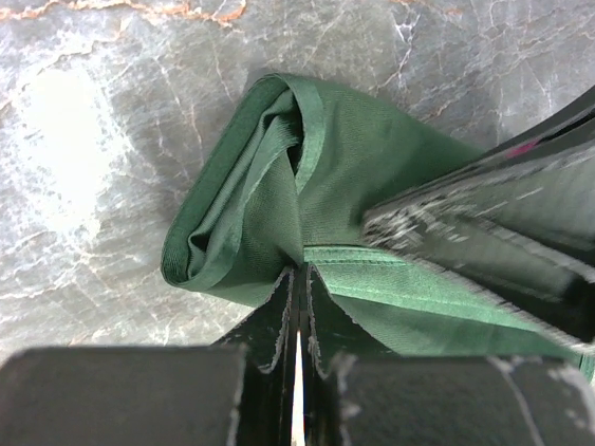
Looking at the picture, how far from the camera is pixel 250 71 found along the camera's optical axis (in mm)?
139

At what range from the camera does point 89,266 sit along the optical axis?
0.147 meters

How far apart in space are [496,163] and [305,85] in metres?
0.065

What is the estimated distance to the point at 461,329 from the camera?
0.654ft

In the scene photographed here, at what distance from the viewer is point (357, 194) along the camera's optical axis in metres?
0.155

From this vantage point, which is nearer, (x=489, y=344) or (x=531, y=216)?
(x=531, y=216)

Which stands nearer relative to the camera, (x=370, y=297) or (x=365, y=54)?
(x=365, y=54)

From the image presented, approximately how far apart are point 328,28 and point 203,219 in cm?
7.8

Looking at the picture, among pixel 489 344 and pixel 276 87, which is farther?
pixel 489 344

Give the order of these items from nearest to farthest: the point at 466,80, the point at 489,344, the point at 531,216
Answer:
the point at 531,216 → the point at 466,80 → the point at 489,344

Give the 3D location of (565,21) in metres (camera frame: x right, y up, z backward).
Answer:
(0.111, 0.083, -0.168)

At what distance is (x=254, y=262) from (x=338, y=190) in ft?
0.132

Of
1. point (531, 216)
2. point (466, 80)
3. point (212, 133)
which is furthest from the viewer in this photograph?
point (466, 80)

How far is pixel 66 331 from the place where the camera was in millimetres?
153

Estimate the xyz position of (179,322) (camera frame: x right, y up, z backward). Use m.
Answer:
(-0.047, -0.040, -0.166)

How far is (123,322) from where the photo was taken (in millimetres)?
159

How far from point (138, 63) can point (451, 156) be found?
116 millimetres

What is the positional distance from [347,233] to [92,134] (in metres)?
0.093

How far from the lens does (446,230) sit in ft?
0.440

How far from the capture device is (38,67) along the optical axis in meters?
0.121

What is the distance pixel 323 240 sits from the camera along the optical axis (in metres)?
0.156

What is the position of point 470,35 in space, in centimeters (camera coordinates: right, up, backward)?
(6.7, 7.2, -15.7)
